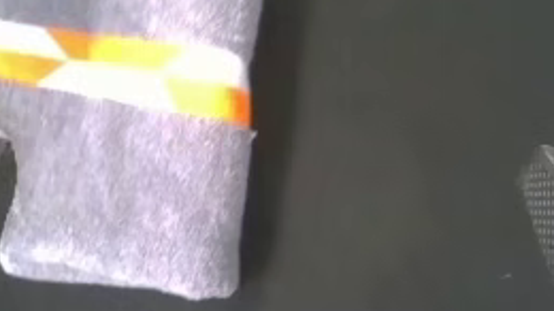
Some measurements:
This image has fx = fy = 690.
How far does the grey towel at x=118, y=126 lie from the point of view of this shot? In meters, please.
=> 0.347 m
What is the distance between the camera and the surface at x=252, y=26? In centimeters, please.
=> 34.7 cm
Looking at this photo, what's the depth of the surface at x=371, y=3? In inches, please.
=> 14.7 in
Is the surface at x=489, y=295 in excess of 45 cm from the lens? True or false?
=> false
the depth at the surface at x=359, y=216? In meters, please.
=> 0.359 m
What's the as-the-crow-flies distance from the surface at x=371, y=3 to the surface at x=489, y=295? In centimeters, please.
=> 16.0 cm
